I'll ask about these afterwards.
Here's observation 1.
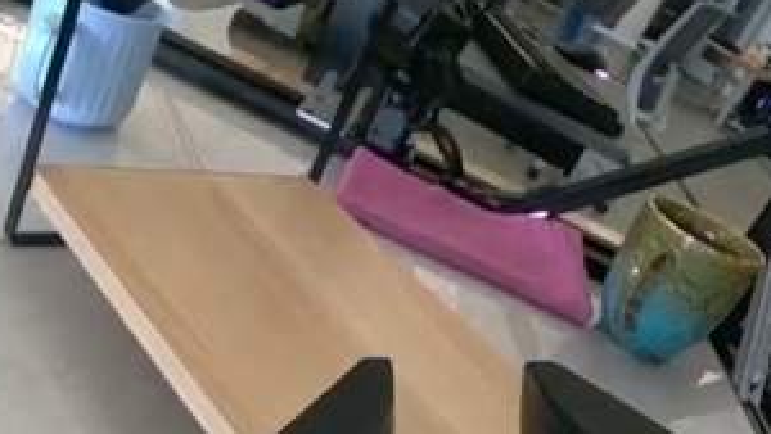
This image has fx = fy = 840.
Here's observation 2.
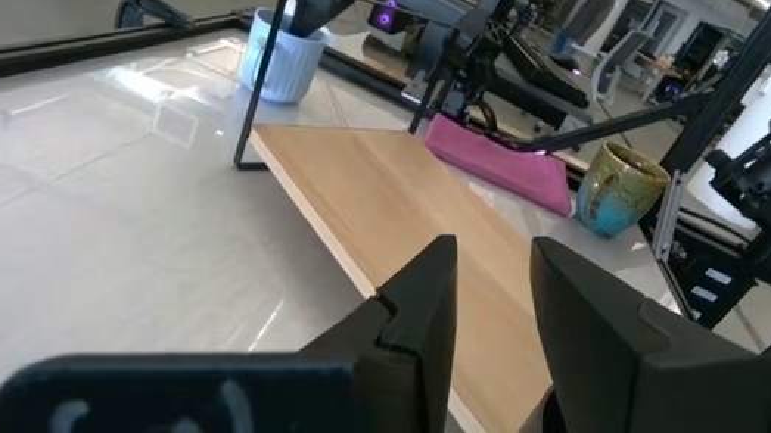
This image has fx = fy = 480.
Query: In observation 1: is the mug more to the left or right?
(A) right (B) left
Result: A
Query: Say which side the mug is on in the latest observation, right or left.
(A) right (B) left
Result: A
